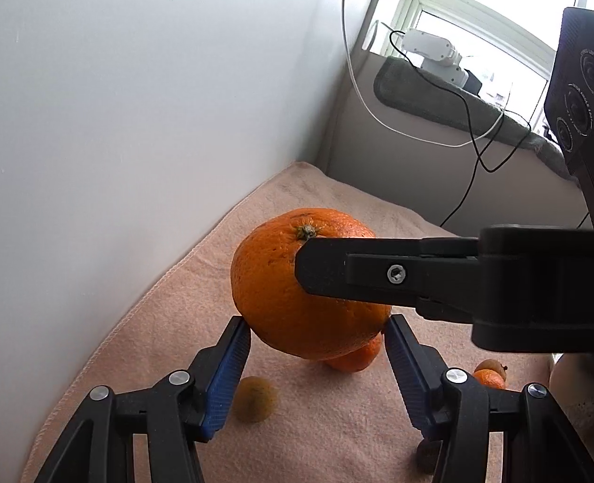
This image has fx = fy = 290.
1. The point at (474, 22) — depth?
roughly 29 inches
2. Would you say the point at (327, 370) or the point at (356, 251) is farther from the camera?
the point at (327, 370)
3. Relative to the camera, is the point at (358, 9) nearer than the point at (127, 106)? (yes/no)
no
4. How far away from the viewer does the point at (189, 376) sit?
roughly 3 inches
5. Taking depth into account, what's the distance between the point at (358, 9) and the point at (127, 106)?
roughly 15 inches
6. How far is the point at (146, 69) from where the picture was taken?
roughly 4 inches
